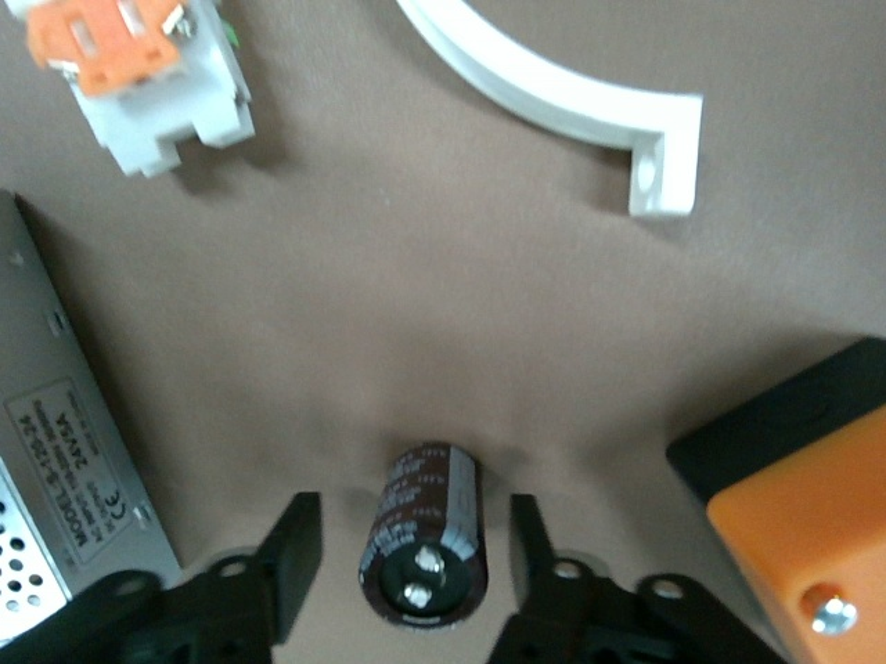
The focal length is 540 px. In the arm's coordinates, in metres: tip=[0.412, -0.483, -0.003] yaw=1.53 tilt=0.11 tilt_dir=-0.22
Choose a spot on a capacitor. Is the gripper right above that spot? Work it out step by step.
Capacitor: at (422, 533)
Spot straight below the gripper: (413, 540)
Error right in the image ≈ 0.007 m
Error up in the image ≈ 0.028 m
Image right, in the arm's axes = (cos(yaw), sin(yaw)) = (cos(1.53), sin(1.53)) = (0.041, 0.999)
Image up, in the arm's axes = (-sin(yaw), cos(yaw)) = (-0.999, 0.041)
Move = error right × image right + error up × image up = 0.007 × (0.041, 0.999) + 0.028 × (-0.999, 0.041) = (-0.028, 0.008) m
Target = tip + move = (0.412, -0.483) + (-0.028, 0.008) = (0.384, -0.475) m
Distance to move = √((-0.028)² + 0.008²) = 0.029 m
Lined up (within 0.02 m)? 0.029 ≥ 0.02, so no
